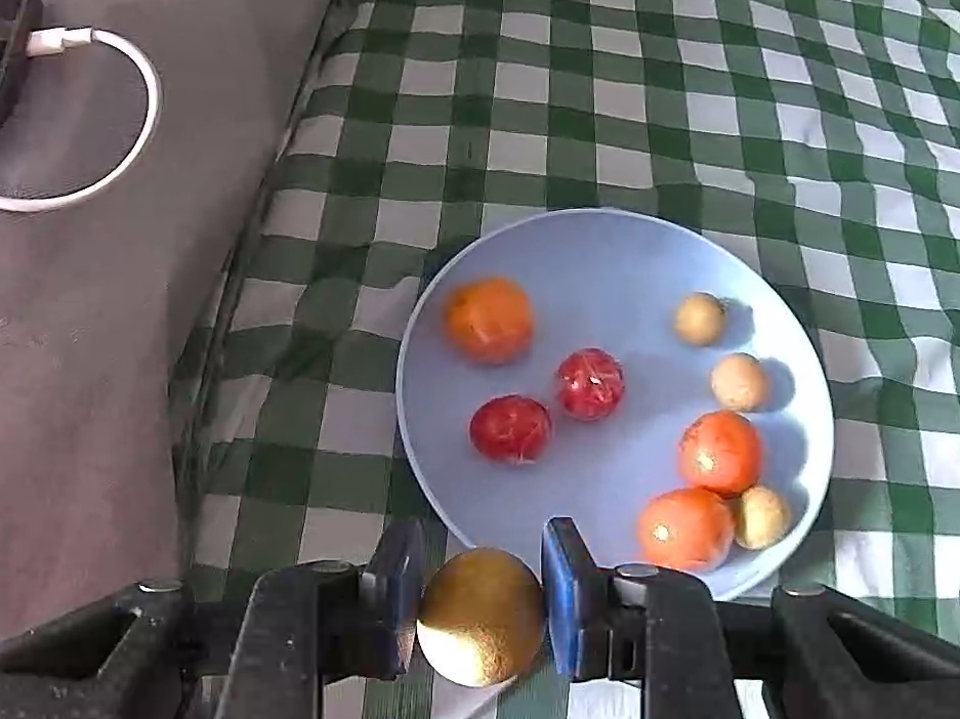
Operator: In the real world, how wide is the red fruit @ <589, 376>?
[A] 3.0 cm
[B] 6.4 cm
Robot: A
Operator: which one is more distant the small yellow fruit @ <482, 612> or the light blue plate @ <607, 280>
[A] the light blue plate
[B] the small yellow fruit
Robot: A
